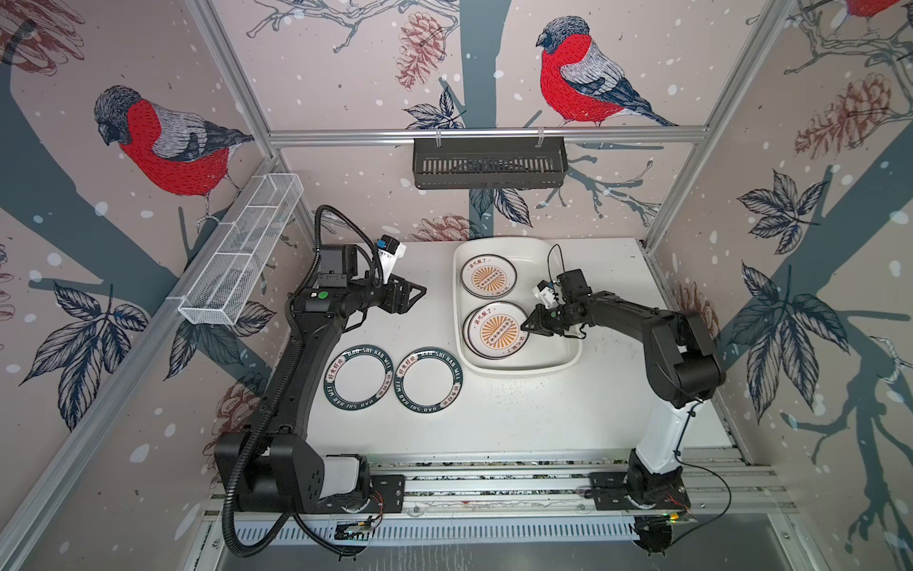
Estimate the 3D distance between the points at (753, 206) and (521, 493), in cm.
83.2
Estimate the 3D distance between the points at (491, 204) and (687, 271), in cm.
67.4
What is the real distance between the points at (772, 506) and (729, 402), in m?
0.238
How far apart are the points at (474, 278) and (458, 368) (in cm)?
31.0
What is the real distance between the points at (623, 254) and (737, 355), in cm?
46.0
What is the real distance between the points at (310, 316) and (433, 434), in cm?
48.6
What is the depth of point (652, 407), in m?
0.597
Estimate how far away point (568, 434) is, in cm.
85.5
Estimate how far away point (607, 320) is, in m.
0.680
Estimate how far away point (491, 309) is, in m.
1.024
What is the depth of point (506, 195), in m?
1.141
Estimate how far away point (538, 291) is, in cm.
94.6
